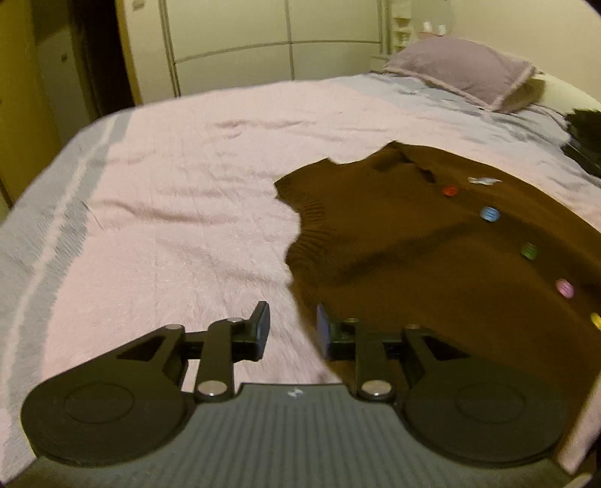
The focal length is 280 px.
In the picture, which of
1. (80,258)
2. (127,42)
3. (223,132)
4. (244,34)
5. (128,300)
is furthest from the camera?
(244,34)

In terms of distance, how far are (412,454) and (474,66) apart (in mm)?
1269

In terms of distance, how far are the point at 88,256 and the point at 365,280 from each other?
0.346 meters

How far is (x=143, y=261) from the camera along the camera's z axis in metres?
0.287

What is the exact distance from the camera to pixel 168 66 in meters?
1.303

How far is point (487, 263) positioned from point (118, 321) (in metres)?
0.346

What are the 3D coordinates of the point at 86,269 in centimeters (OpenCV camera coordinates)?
(-26.7, 3.3, 28.4)

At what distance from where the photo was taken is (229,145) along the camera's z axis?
0.526 metres

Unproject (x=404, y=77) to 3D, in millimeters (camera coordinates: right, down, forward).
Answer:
(497, -768, 1065)

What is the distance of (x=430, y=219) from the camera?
0.261 meters

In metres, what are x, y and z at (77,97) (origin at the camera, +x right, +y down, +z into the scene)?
(-1.749, -1.166, 1.501)

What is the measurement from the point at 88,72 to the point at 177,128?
1877 millimetres

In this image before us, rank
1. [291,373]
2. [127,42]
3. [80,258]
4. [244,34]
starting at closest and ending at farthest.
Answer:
1. [291,373]
2. [80,258]
3. [127,42]
4. [244,34]

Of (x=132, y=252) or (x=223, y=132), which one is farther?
(x=223, y=132)

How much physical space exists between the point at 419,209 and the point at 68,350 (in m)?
0.401

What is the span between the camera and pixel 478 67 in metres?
0.781

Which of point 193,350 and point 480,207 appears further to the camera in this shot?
point 480,207

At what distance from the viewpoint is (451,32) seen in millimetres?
1143

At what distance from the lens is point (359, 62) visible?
1.719m

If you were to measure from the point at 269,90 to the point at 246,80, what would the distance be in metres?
0.863

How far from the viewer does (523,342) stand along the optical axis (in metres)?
0.149

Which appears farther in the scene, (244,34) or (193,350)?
(244,34)

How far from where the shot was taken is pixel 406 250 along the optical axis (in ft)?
0.756
